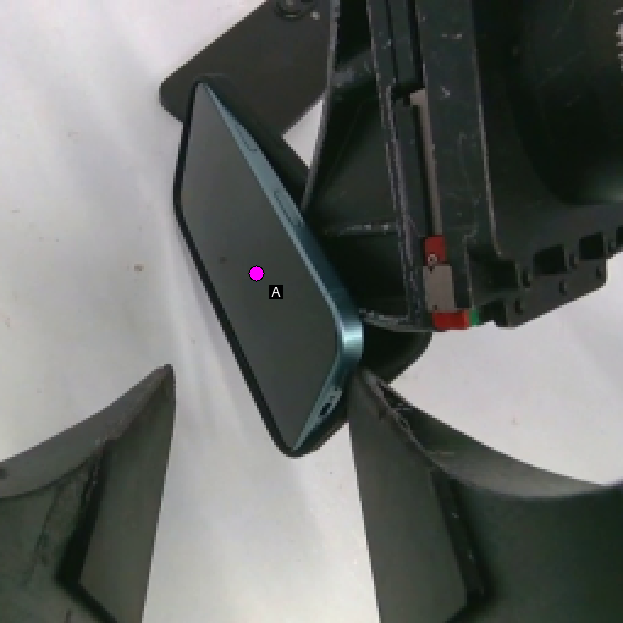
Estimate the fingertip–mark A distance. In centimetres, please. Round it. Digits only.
4
